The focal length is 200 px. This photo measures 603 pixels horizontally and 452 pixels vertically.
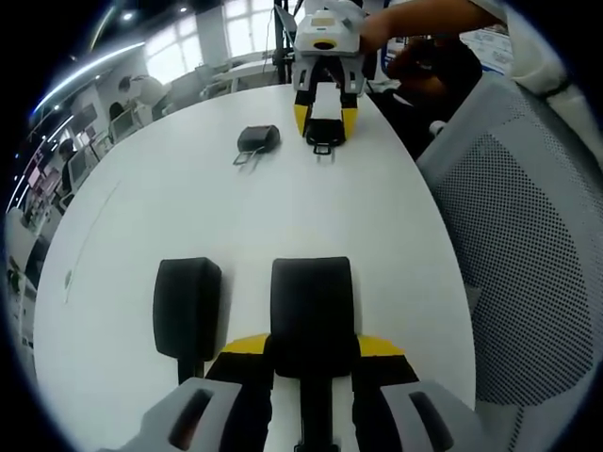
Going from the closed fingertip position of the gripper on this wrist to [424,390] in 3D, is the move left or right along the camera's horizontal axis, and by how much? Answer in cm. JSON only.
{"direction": "right", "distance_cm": 3.7}

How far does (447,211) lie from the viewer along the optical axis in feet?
0.648

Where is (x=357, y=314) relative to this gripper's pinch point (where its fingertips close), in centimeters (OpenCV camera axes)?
(3.0, -0.6, 1.4)

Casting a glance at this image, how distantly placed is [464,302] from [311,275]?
134 mm

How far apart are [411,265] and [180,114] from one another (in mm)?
692

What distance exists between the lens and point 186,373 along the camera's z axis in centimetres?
9.5

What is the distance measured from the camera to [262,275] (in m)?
0.147

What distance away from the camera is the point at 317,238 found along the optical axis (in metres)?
0.164

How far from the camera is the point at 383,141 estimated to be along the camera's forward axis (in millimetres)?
249

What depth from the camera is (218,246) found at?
162 mm

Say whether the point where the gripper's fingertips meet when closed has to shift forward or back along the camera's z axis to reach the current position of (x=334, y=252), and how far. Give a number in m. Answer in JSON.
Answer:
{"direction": "forward", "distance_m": 0.041}

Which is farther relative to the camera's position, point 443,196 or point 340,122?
point 340,122

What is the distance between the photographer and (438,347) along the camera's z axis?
0.109 meters

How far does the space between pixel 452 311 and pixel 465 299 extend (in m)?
0.019

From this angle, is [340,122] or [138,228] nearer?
[138,228]

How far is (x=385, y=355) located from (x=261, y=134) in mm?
266

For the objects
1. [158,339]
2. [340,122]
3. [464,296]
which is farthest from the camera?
[340,122]

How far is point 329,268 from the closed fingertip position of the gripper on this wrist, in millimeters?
43

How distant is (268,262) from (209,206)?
9.7 centimetres

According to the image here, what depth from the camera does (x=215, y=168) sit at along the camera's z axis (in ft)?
0.745

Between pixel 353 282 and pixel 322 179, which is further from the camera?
pixel 322 179

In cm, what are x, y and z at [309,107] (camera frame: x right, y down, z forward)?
(0.0, -18.2, 23.2)

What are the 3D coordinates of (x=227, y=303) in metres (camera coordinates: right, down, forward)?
(-0.061, 0.048, 0.135)

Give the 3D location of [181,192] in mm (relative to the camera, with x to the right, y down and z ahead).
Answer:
(-159, -59, 206)

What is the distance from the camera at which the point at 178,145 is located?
0.940ft

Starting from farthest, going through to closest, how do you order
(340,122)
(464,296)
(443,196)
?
1. (340,122)
2. (443,196)
3. (464,296)

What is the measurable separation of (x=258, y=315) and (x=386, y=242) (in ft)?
0.383
